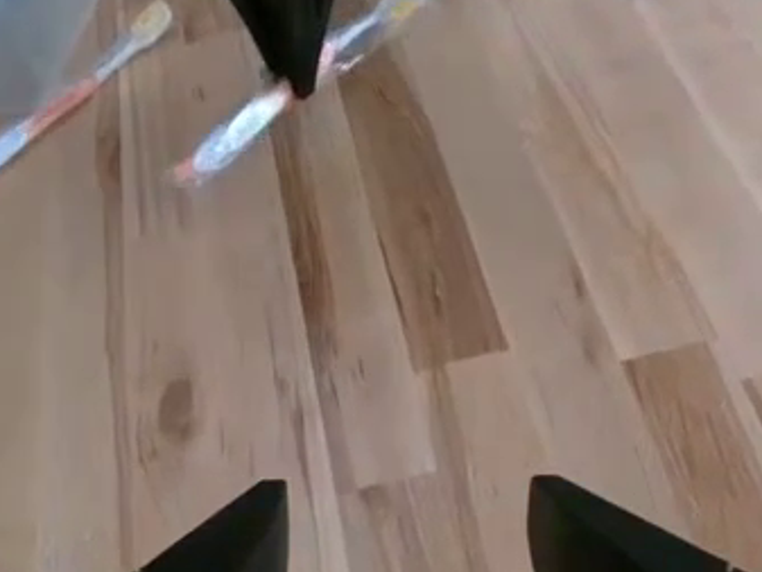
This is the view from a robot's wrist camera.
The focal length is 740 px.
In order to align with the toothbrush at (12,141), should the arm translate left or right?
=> left
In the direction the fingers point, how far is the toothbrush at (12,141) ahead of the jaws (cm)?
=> 35.9 centimetres
